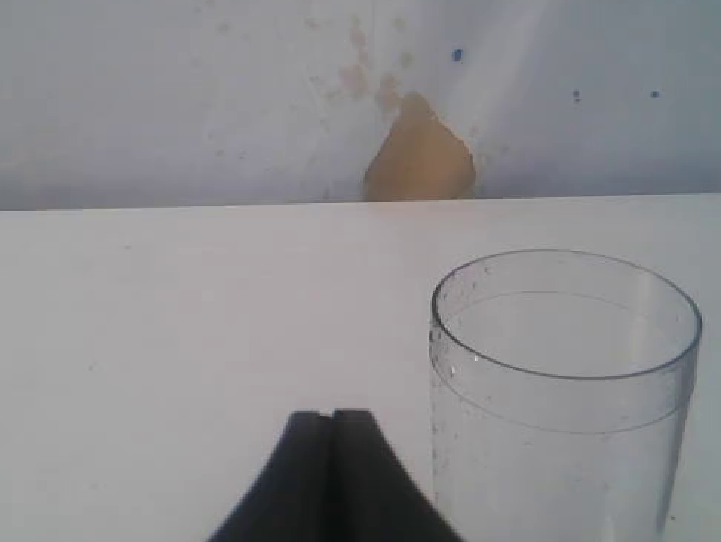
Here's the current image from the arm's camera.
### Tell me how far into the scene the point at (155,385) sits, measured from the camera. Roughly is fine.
457 millimetres

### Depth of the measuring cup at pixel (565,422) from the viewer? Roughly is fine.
237 millimetres

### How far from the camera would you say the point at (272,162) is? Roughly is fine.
712 millimetres

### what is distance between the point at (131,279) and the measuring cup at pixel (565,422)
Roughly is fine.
429 millimetres

